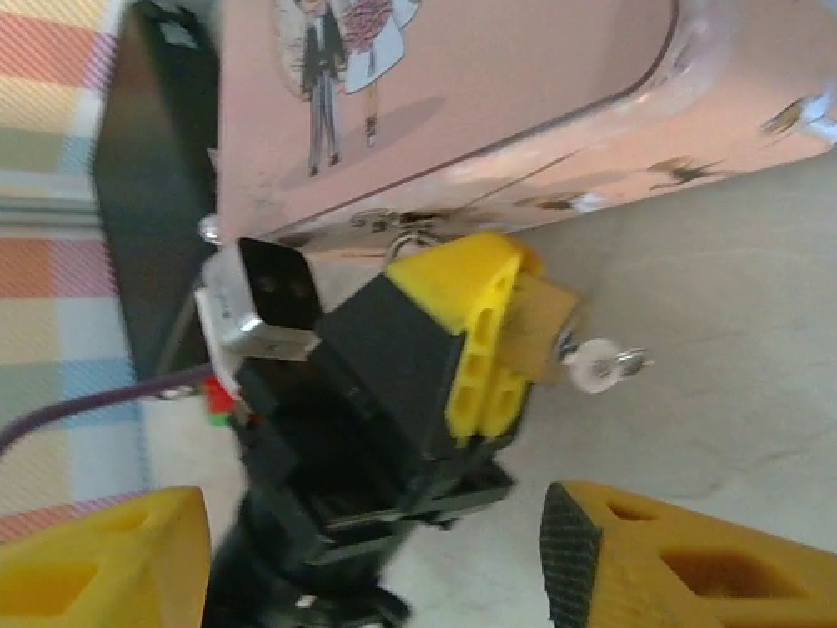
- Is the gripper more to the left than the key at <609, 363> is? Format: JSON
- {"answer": true}
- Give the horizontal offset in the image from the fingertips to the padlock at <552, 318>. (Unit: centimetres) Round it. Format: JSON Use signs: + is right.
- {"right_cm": 5}
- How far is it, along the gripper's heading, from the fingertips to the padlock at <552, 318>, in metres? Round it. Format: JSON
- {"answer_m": 0.10}
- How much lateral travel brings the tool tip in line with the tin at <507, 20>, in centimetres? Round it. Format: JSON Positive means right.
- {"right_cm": 4}
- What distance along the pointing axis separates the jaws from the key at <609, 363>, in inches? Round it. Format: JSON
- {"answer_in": 3}
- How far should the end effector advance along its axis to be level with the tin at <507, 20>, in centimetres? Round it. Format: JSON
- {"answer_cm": 12}
